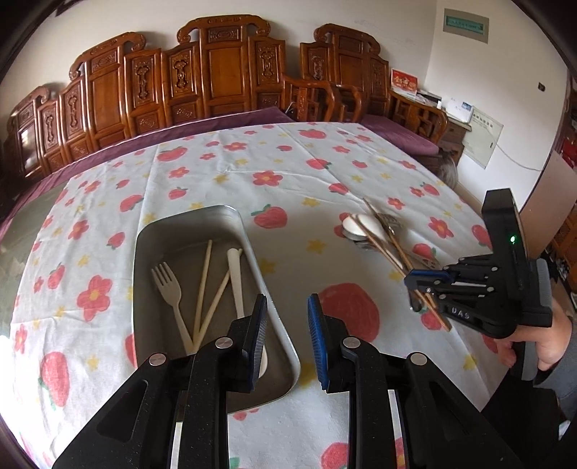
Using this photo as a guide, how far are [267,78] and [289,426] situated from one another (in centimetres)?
138.6

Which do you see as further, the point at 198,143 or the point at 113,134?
the point at 113,134

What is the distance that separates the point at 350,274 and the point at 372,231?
0.226ft

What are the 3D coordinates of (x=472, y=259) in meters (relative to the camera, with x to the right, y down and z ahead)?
(0.216, 0.016, 0.193)

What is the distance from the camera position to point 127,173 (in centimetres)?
39.8

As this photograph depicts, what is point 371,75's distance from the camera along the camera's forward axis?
1124 mm

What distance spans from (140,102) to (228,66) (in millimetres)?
514

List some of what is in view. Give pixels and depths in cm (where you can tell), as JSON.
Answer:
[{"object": "purple cloth", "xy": [108, 150], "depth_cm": 78.1}, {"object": "green-framed sign", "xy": [465, 25]}, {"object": "white tablecloth", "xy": [230, 169], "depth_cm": 40.2}]

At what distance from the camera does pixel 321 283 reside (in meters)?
0.248

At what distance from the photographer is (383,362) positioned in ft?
0.214

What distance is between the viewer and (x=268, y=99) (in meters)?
1.061

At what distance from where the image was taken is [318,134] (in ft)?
1.858

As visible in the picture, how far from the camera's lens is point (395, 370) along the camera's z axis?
6.3cm

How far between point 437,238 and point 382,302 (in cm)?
18.2

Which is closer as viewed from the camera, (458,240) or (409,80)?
(458,240)

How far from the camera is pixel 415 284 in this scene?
22.4 centimetres

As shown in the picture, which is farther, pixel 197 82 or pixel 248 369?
pixel 197 82

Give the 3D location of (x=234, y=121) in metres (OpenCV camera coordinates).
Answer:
(-0.260, -0.597, 0.927)
